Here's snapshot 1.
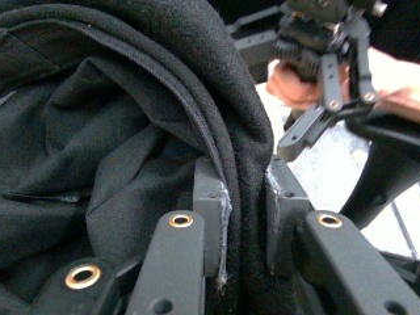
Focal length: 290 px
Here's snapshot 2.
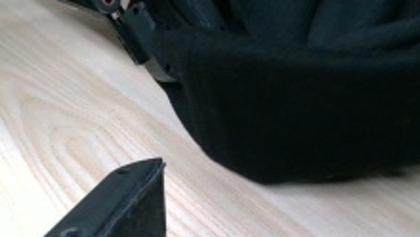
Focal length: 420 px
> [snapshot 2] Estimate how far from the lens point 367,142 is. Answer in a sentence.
It's roughly 135 mm from the lens.
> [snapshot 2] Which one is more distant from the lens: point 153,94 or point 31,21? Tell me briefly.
Point 31,21, by depth.
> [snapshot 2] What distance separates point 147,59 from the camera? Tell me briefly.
202 mm.
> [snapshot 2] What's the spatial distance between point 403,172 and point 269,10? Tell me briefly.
Roughly 111 mm.
